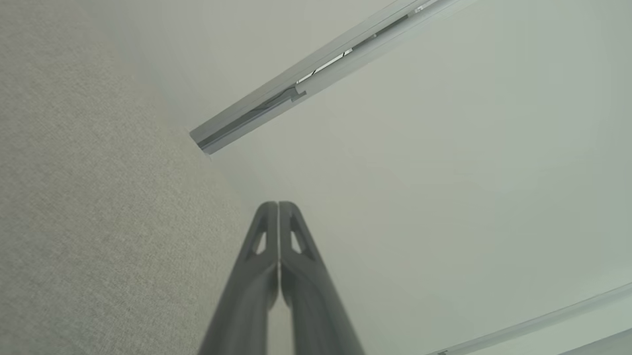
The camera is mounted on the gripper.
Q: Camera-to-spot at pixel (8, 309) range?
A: 5.0 inches
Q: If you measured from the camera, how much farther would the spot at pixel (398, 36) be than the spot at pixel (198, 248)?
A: 14.6 inches
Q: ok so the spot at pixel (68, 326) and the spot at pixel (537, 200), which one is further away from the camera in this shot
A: the spot at pixel (537, 200)
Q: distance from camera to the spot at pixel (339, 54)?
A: 25.8 inches
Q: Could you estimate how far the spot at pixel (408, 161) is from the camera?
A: 30.8 inches
